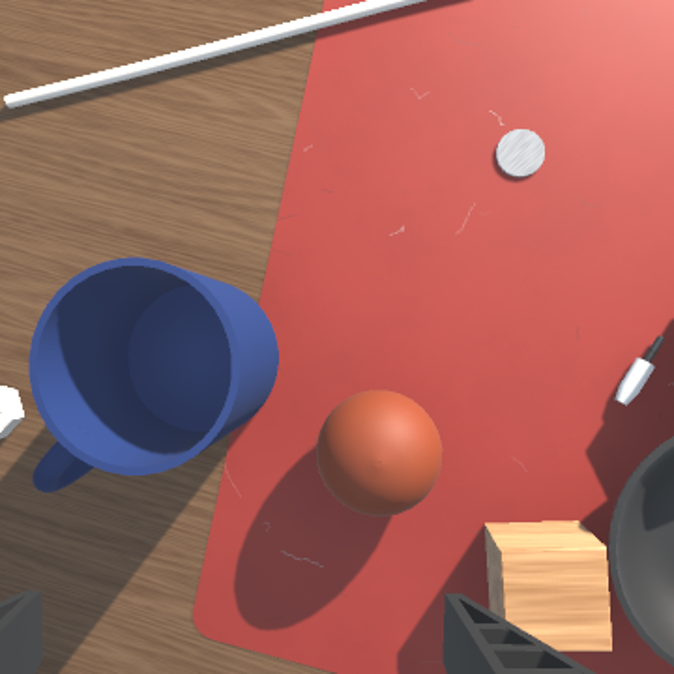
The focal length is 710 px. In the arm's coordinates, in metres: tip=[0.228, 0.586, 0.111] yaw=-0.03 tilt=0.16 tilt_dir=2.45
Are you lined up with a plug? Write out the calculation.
Plug: pixel (637, 375)
Going straight down, the gripper lands at: (315, 470)
Offset right in the picture ≈ 0.150 m
Offset up in the picture ≈ 0.051 m
Picture right, in the arm's axes = (cos(yaw), sin(yaw)) = (cos(-0.03), sin(-0.03)) = (1.000, -0.030)
Picture up, in the arm's axes = (-sin(yaw), cos(yaw)) = (0.030, 1.000)
Move = offset right · picture right + offset up · picture up = 0.150 · (1.000, -0.030) + 0.051 · (0.030, 1.000) = (0.152, 0.046) m
Target = tip + move = (0.228, 0.586) + (0.152, 0.046) = (0.380, 0.632) m
Length of the move = √(0.152² + 0.046²) = 0.159 m
Lined up (within 0.02 m)? 0.159 ≥ 0.02, so no
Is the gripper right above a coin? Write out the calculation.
Coin: pixel (521, 152)
Going straight down, the gripper lands at: (315, 470)
Offset right in the picture ≈ 0.097 m
Offset up in the picture ≈ 0.156 m
Picture right, in the arm's axes = (cos(yaw), sin(yaw)) = (cos(-0.03), sin(-0.03)) = (1.000, -0.030)
Picture up, in the arm's axes = (-sin(yaw), cos(yaw)) = (0.030, 1.000)
Move = offset right · picture right + offset up · picture up = 0.097 · (1.000, -0.030) + 0.156 · (0.030, 1.000) = (0.102, 0.153) m
Target = tip + move = (0.228, 0.586) + (0.102, 0.153) = (0.330, 0.739) m
Length of the move = √(0.102² + 0.153²) = 0.184 m
Lined up (within 0.02 m)? 0.184 ≥ 0.02, so no
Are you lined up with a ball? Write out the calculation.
Ball: pixel (379, 454)
Going straight down, the gripper lands at: (315, 470)
Offset right in the picture ≈ 0.031 m
Offset up in the picture ≈ 0.018 m
Picture right, in the arm's axes = (cos(yaw), sin(yaw)) = (cos(-0.03), sin(-0.03)) = (1.000, -0.030)
Picture up, in the arm's axes = (-sin(yaw), cos(yaw)) = (0.030, 1.000)
Move = offset right · picture right + offset up · picture up = 0.031 · (1.000, -0.030) + 0.018 · (0.030, 1.000) = (0.032, 0.017) m
Target = tip + move = (0.228, 0.586) + (0.032, 0.017) = (0.260, 0.603) m
Length of the move = √(0.032² + 0.017²) = 0.036 m
Lined up (within 0.02 m)? 0.036 ≥ 0.02, so no
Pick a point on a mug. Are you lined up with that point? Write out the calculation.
Mug: pixel (145, 369)
Going straight down, the gripper lands at: (315, 470)
Offset right in the picture ≈ -0.086 m
Offset up in the picture ≈ 0.048 m
Picture right, in the arm's axes = (cos(yaw), sin(yaw)) = (cos(-0.03), sin(-0.03)) = (1.000, -0.030)
Picture up, in the arm's axes = (-sin(yaw), cos(yaw)) = (0.030, 1.000)
Move = offset right · picture right + offset up · picture up = -0.086 · (1.000, -0.030) + 0.048 · (0.030, 1.000) = (-0.085, 0.051) m
Target = tip + move = (0.228, 0.586) + (-0.085, 0.051) = (0.143, 0.637) m
Length of the move = √((-0.085)² + 0.051²) = 0.099 m
Lined up (within 0.02 m)? 0.099 ≥ 0.02, so no
